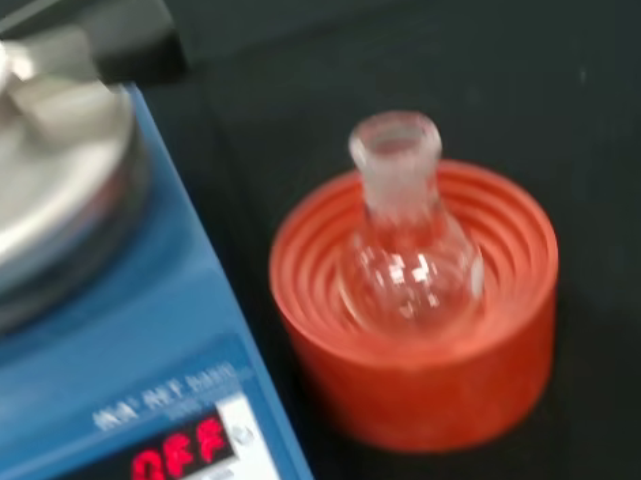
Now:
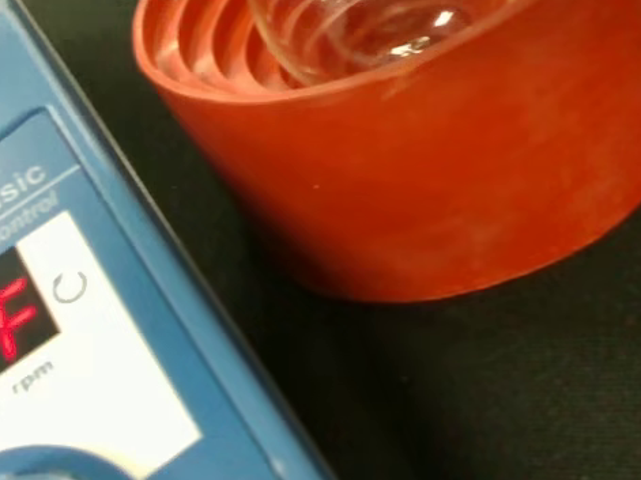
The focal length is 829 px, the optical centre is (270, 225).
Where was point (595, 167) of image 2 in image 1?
[488, 412]
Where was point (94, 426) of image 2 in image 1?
out of view
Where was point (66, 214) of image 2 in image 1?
[243, 395]
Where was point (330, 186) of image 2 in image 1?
[360, 395]
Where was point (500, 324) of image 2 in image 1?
[425, 475]
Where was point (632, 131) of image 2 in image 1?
[510, 397]
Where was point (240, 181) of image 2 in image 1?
[311, 370]
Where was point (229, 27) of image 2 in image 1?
[315, 265]
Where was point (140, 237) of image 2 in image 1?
[278, 419]
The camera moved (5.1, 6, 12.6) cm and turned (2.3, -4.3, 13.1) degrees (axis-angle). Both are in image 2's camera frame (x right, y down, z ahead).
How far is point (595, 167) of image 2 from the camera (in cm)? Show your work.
Same point in image 1: (488, 412)
Lens distortion: small
Corrected for the turn = (488, 412) rotated by (-2.3, 4.3, -13.1) degrees = (600, 389)
Shift in y = 389 - 167 = 222 px
Pixels from centre = 389 - 225 = 164 px
Depth = (focal length * move down - pixels from centre * move ahead) / shift = (829 * 6 - 164 * 12.6) / 222 = (4974 - 2066.4) / 222 = 2907.6 / 222 = 13.1 cm
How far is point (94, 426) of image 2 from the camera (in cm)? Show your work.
Same point in image 1: out of view, so can't triangulate
Depth: about 9.9 cm
